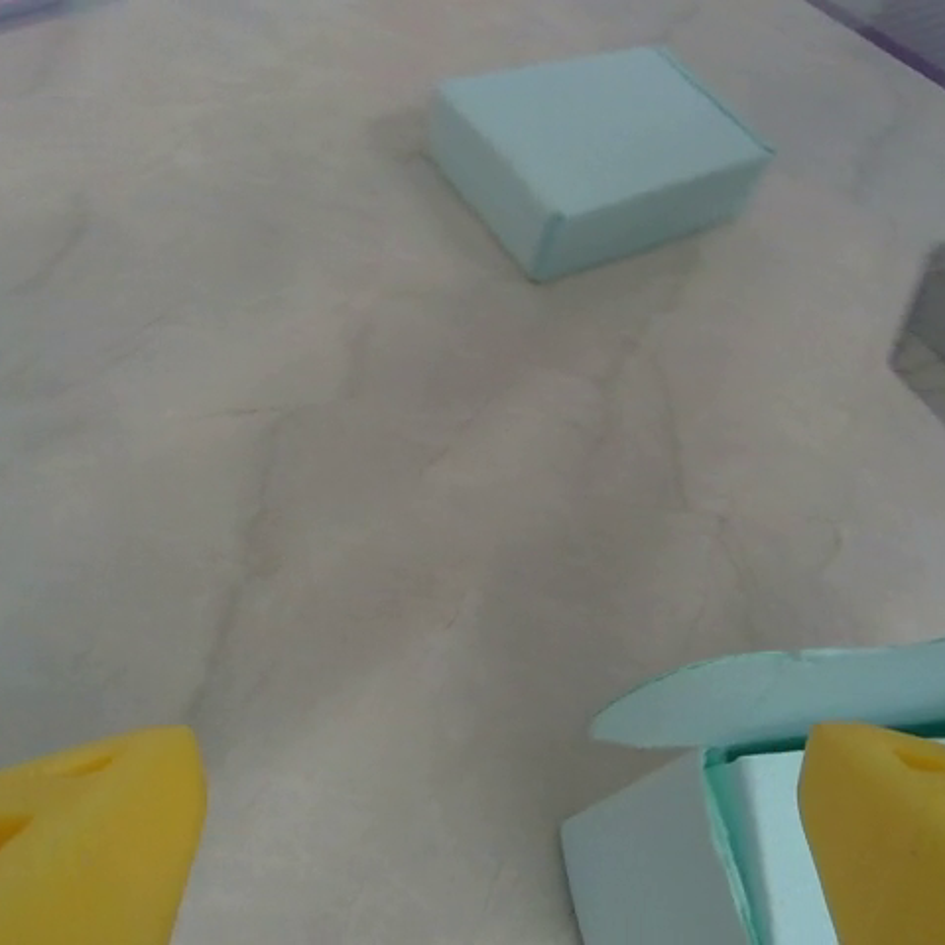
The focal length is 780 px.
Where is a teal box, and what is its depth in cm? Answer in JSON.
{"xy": [595, 158], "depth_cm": 37.2}
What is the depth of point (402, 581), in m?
0.280
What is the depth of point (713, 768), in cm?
16.3
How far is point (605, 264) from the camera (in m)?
0.395
